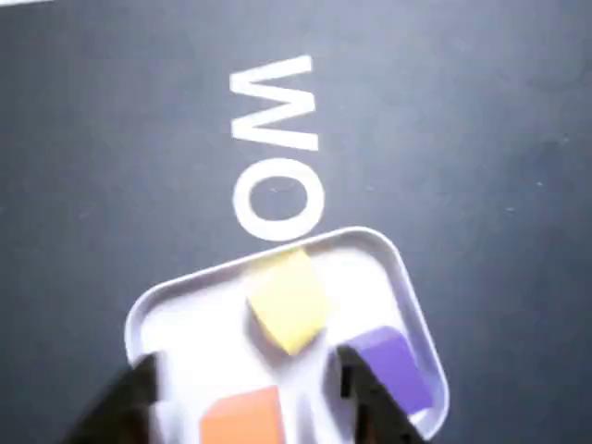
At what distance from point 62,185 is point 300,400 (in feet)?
0.454

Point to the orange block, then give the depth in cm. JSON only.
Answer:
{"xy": [241, 418], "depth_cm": 10.1}

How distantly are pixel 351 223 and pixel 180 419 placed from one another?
0.348 feet

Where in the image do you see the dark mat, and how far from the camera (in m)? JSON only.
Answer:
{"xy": [482, 139], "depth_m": 0.159}

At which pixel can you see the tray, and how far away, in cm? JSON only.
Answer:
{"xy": [405, 280], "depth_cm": 13.3}

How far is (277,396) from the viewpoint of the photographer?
124mm

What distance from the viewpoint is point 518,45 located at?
17.1cm

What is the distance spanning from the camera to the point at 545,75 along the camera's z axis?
0.169m

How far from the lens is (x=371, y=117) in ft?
0.513

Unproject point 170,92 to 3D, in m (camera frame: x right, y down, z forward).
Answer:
(-0.059, -0.063, 0.153)

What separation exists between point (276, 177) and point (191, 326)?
7.4cm

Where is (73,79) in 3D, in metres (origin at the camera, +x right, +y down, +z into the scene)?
(-0.105, -0.070, 0.152)

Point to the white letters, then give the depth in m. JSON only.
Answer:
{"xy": [276, 136], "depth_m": 0.152}

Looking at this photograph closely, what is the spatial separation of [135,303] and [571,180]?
20.9 cm

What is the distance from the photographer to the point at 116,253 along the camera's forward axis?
0.139 metres

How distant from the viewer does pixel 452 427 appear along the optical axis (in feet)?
0.438

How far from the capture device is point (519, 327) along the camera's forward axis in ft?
0.469

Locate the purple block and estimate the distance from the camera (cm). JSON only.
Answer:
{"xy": [397, 365], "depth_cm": 11.6}

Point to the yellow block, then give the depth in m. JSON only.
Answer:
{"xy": [289, 301], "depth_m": 0.118}

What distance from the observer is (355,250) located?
14.3cm
